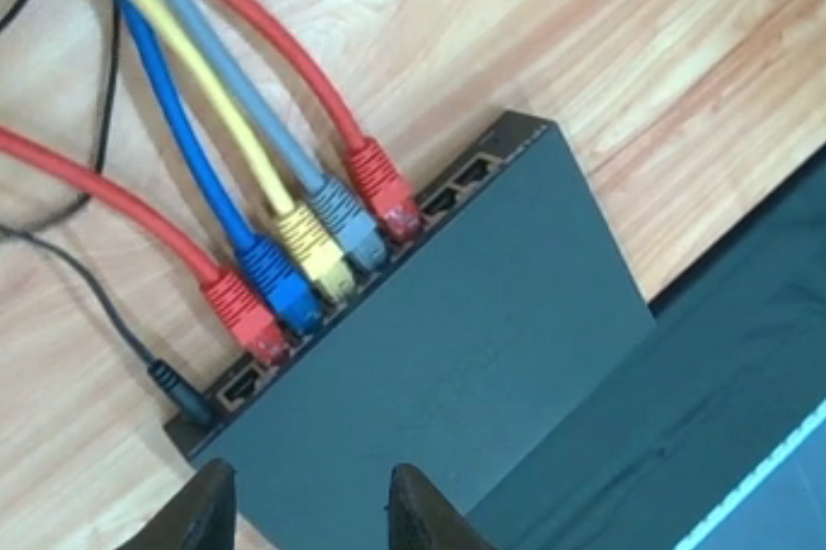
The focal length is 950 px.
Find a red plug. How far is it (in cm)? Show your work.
Position in the image: (242, 312)
Edge pixels: (215, 279), (279, 357)
Apparent size = sqrt((279 - 215)^2 + (357 - 279)^2) = 101 px
Actual size ≈ 3.1 cm
Depth = focal length * actual size / apparent size = 950 * 3.1 / 101 = 29.2 cm
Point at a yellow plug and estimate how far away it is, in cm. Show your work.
Position in the image: (312, 249)
Edge pixels: (288, 213), (348, 298)
Apparent size = sqrt((348 - 288)^2 + (298 - 213)^2) = 104 px
Actual size ≈ 3.3 cm
Depth = focal length * actual size / apparent size = 950 * 3.3 / 104 = 30.1 cm
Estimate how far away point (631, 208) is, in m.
0.36
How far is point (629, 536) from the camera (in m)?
0.42
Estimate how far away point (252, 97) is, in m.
0.27
